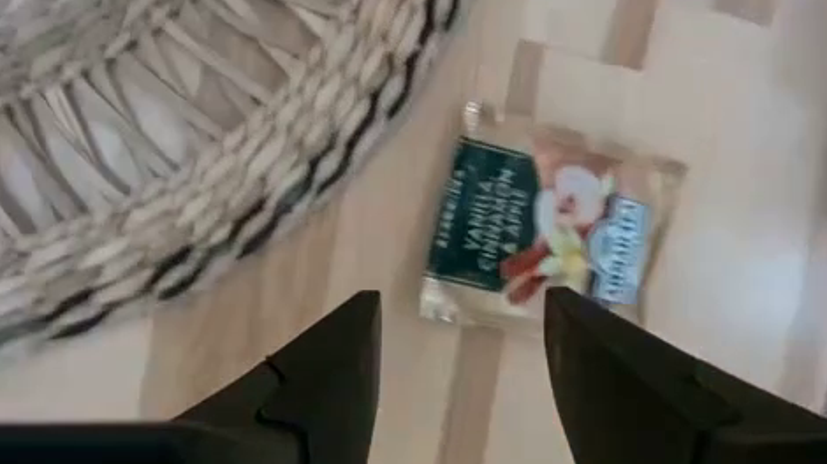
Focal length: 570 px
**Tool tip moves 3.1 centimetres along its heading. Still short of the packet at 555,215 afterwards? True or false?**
True.

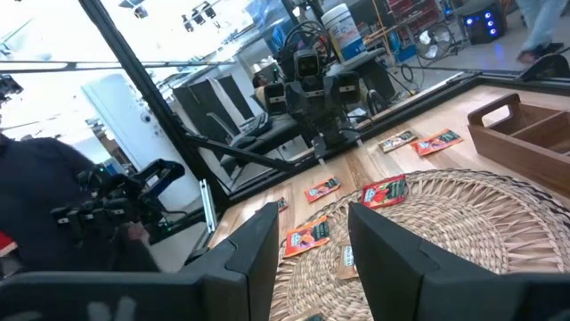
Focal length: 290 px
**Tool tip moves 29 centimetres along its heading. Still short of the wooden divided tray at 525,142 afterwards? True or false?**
False.

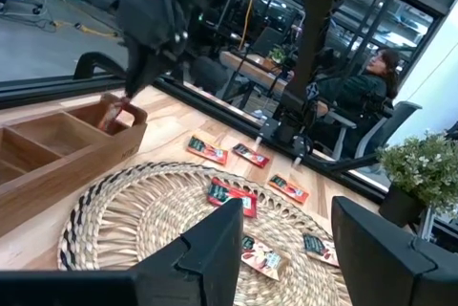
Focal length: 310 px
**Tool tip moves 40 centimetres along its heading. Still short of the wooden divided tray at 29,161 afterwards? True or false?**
False.

